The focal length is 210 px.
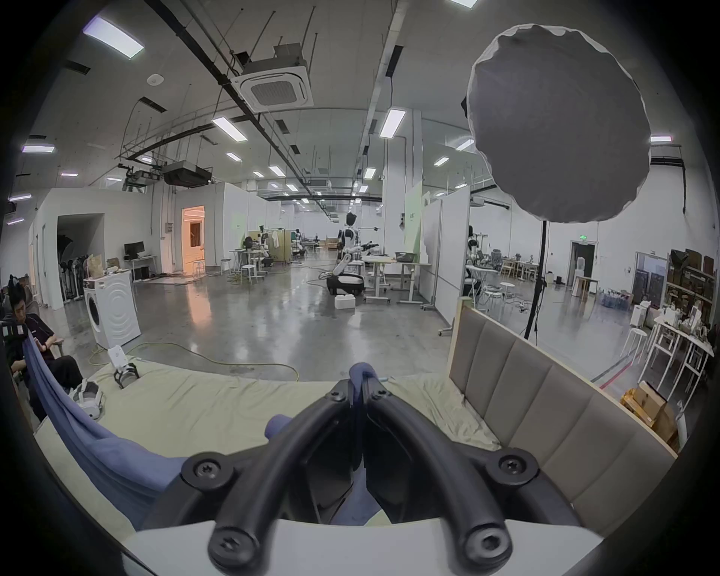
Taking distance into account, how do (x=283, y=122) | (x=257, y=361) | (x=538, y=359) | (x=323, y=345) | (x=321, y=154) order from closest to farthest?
1. (x=538, y=359)
2. (x=257, y=361)
3. (x=323, y=345)
4. (x=283, y=122)
5. (x=321, y=154)

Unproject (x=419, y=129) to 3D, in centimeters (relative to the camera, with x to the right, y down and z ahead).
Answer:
(167.1, -452.8, 482.6)

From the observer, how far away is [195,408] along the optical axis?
58.9 cm

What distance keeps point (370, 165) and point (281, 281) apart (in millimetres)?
4483

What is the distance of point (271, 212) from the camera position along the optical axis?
21.294 ft

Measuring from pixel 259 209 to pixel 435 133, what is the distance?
623.2 cm

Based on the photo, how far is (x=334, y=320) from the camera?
286.9 cm

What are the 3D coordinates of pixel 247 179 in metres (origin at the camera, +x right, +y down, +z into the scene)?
(-3.979, -3.830, 6.198)

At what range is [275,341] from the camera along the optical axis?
218.5cm

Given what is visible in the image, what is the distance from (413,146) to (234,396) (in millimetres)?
6470

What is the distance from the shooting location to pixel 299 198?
6485 millimetres

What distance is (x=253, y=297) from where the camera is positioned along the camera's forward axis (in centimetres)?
376.4

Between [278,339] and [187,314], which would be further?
[187,314]

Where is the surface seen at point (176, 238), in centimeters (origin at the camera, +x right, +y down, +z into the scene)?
(-610.9, -167.5, 523.6)

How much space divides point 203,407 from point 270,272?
5.715 meters

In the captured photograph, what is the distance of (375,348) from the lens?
2.129 metres

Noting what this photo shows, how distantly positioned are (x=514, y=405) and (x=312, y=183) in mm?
7764

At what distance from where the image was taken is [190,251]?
5565 mm

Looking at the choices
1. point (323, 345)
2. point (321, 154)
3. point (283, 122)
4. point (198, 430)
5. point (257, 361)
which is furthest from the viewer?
point (321, 154)

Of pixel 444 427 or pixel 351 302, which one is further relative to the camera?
pixel 351 302

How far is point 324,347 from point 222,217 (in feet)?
19.235

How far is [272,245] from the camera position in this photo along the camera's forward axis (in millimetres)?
6393

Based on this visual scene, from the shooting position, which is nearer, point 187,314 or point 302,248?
point 187,314
